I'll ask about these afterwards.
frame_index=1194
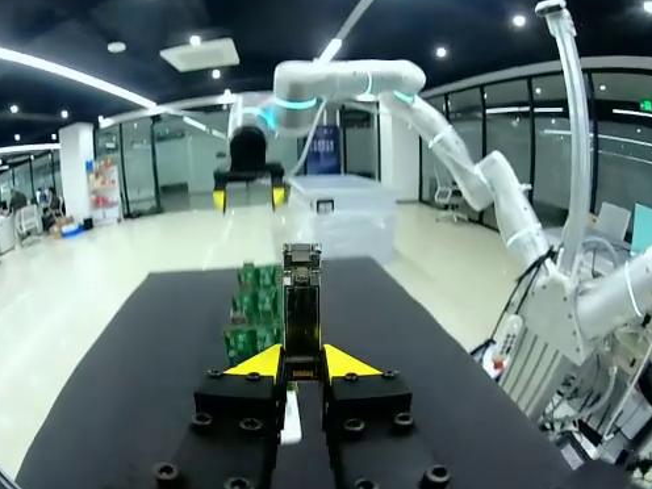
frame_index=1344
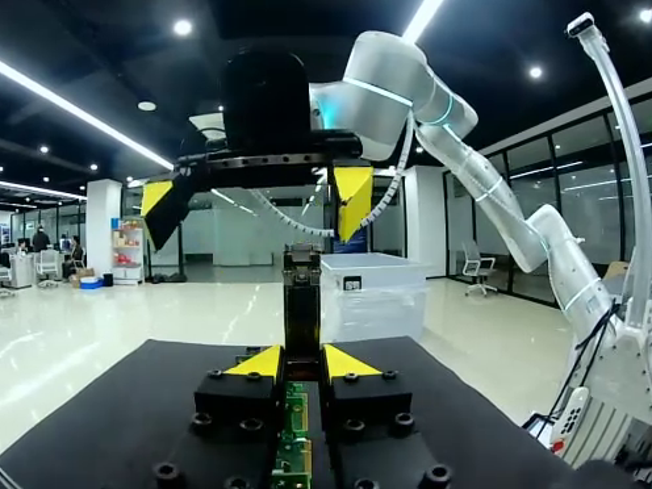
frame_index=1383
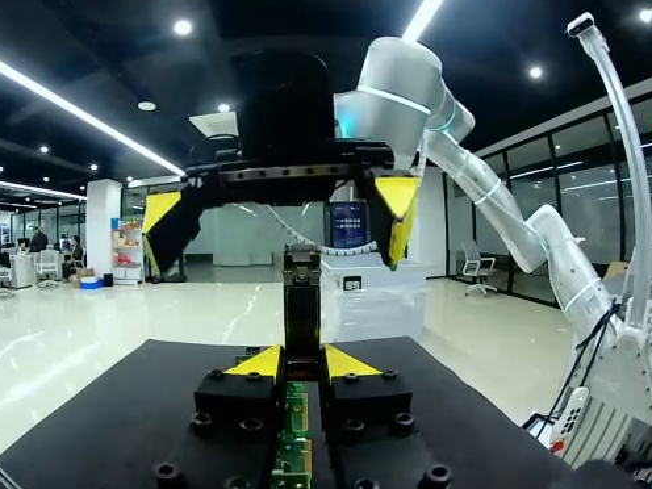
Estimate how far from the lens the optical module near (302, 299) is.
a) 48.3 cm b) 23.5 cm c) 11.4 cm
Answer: c
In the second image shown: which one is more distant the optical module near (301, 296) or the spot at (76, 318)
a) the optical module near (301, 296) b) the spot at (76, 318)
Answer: b
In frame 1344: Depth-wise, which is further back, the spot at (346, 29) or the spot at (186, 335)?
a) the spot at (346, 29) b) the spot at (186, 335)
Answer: b
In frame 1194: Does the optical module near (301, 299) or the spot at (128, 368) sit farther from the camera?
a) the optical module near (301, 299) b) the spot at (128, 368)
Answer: b
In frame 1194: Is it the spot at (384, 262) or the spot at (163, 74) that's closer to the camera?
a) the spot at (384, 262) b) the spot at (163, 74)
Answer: a
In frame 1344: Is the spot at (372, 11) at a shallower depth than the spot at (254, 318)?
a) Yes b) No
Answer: a
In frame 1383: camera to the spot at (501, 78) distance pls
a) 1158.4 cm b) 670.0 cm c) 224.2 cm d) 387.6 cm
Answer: c
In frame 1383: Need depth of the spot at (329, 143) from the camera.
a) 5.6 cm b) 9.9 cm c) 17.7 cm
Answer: c
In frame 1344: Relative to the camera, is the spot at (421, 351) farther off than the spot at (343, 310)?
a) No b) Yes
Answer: a
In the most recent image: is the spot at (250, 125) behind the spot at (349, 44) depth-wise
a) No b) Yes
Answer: a
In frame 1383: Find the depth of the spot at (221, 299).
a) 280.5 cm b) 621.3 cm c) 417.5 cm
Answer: c
